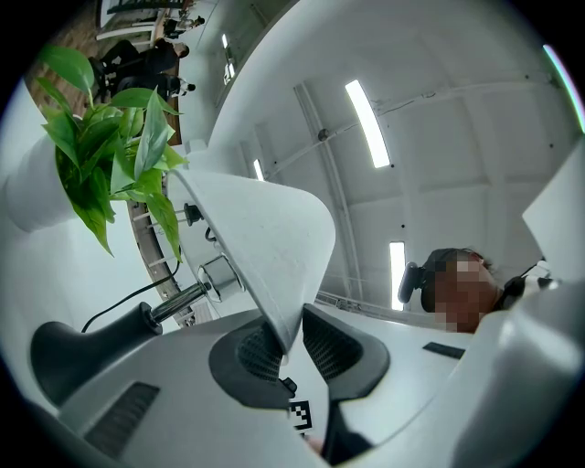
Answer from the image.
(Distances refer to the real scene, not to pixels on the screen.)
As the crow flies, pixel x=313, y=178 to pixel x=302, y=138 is 0.96 m.
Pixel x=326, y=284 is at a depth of 3.73 m.
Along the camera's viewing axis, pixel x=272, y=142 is 3.36 m out.
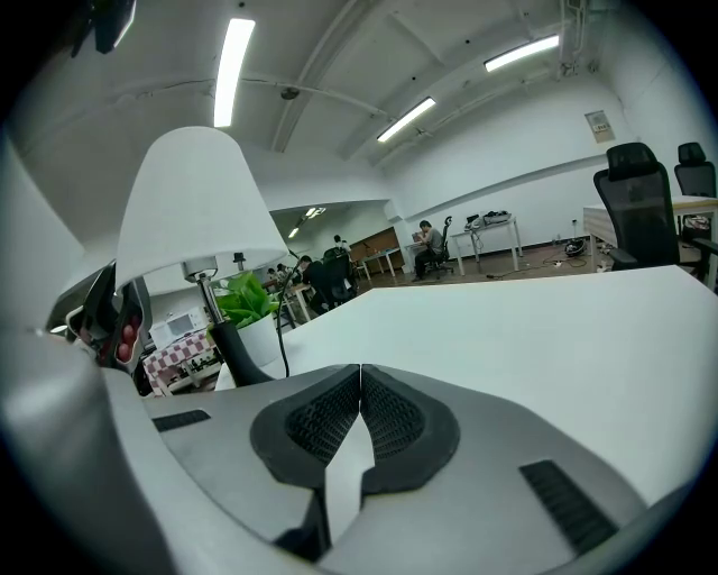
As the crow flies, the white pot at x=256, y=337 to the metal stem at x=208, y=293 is 0.19 m.
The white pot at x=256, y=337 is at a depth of 0.33 m.
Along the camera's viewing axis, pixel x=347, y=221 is 5.91 m out.
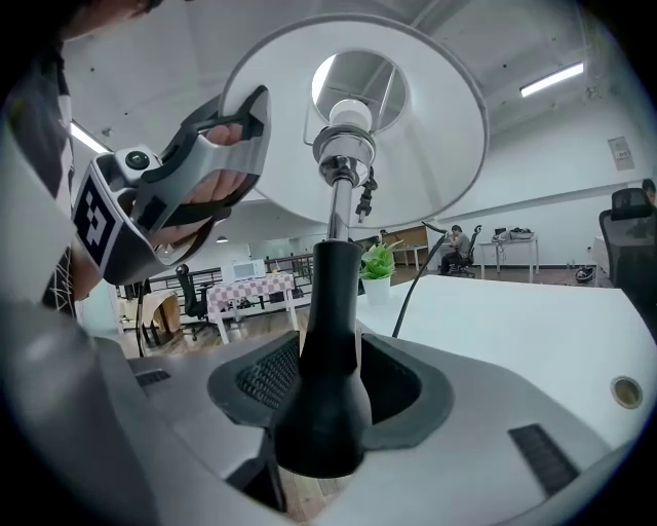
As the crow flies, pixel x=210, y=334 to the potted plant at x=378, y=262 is 2.72 m.
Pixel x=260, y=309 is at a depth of 2.77 m.
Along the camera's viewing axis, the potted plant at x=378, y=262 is 0.55 m out.
